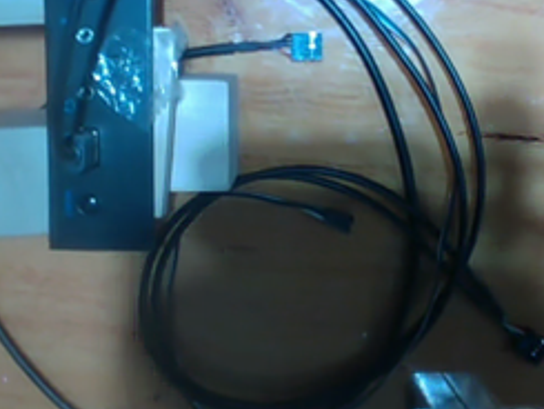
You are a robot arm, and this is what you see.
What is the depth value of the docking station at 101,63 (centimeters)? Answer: 38.5 centimeters
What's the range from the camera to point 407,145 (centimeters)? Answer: 47.0 centimeters
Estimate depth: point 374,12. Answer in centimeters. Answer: 45.5 centimeters
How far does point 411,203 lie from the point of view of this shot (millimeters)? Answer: 473 millimeters
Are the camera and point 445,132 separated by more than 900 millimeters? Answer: nope
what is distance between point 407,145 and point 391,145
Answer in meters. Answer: 0.007 meters
